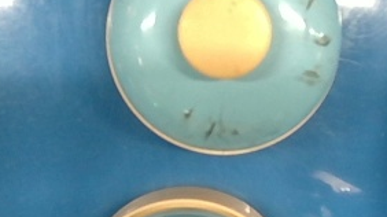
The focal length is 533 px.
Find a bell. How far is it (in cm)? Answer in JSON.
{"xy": [224, 35], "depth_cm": 11.3}
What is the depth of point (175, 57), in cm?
11.8
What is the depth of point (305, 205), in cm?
16.0
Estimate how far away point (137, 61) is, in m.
0.124
